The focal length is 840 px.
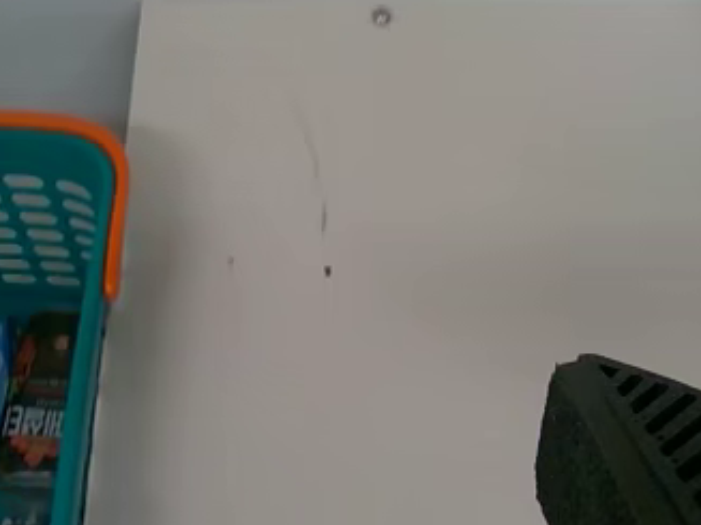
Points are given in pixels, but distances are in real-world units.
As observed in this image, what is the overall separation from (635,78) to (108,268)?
1.254 ft

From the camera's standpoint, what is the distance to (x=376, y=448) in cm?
44.8

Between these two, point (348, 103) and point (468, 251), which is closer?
point (468, 251)

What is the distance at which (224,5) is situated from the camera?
1.962 ft

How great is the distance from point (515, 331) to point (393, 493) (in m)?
0.12

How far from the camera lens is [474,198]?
1.744 feet

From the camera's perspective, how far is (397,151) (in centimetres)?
54.6

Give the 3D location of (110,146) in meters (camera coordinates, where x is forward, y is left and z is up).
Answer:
(0.465, 0.135, 0.065)

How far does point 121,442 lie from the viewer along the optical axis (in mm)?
439

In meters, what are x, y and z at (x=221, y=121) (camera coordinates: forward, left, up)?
(0.548, 0.085, 0.092)

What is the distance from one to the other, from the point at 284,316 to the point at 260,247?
0.158 ft

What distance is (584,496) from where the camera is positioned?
0.10 metres

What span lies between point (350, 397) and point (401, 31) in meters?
0.28

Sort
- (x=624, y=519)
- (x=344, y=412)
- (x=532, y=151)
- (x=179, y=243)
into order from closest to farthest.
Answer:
(x=624, y=519) < (x=344, y=412) < (x=179, y=243) < (x=532, y=151)

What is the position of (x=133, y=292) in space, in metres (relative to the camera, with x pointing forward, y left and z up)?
(0.484, 0.127, -0.018)

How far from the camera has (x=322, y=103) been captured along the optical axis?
56.0cm

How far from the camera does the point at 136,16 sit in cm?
61.4

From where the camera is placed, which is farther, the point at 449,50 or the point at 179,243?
the point at 449,50

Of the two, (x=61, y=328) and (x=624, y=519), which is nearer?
(x=624, y=519)

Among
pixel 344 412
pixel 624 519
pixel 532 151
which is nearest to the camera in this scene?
pixel 624 519

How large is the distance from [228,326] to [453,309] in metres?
0.13

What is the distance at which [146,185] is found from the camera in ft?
1.71

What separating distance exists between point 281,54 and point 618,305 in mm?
276
